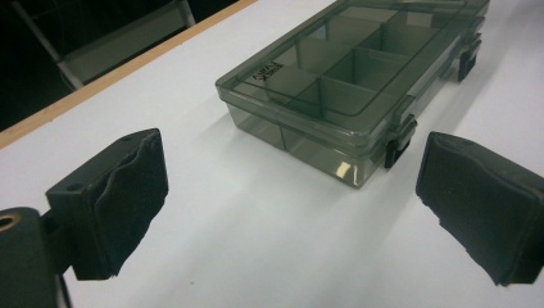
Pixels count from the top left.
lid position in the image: column 359, row 71
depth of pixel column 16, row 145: 0.308 m.
